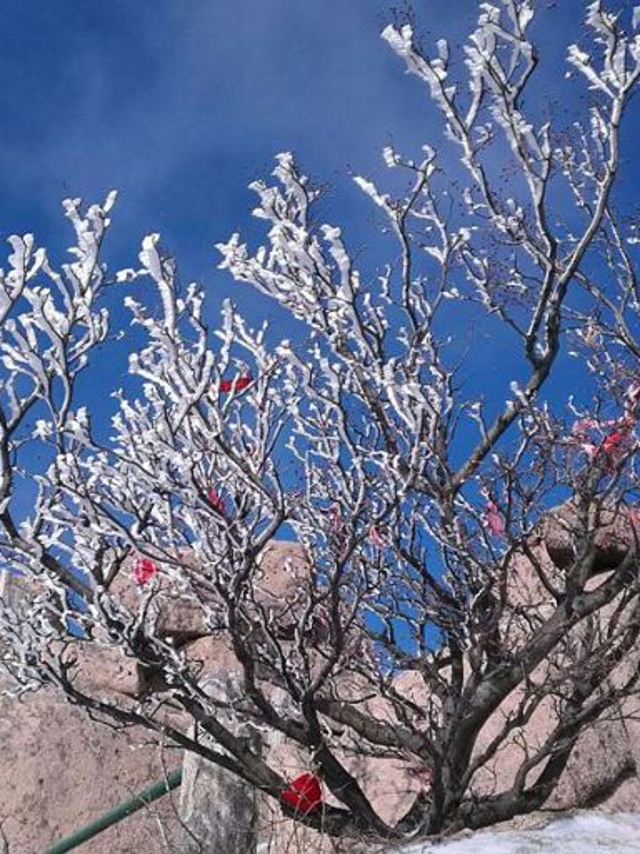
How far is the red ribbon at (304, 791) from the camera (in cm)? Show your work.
Edge pixels: (280, 795), (323, 795)
Actual size ~ 23.3 cm
Size in the image = 323 - 280 = 43 px
Focal length ~ 990 px
Depth = focal length * actual size / size in the image = 990 * 23.3 / 43 = 536.4 cm
